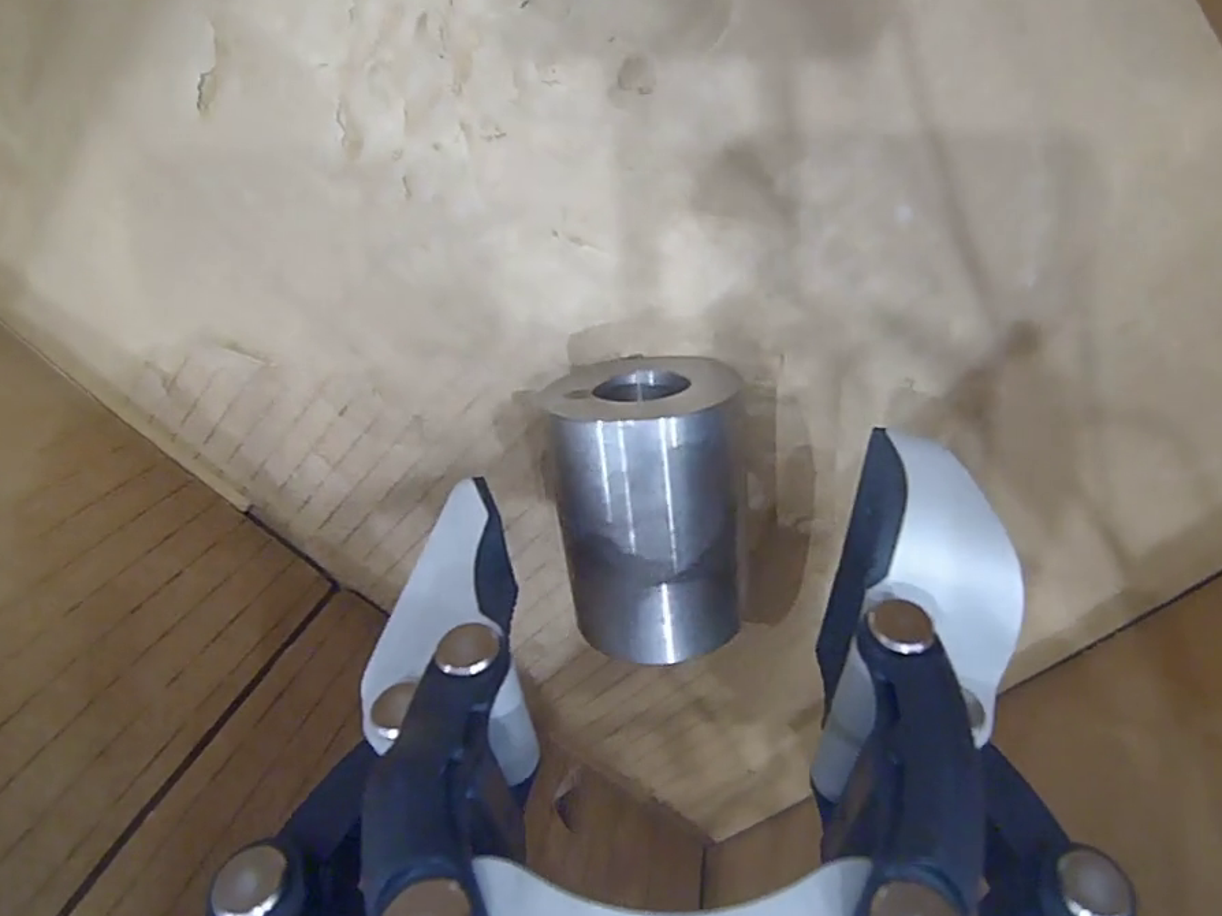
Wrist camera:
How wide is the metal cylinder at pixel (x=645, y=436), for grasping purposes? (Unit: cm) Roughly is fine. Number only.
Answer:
3
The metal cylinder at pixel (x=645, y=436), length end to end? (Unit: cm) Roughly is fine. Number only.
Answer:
6
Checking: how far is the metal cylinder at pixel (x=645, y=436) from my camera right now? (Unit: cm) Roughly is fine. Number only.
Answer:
10
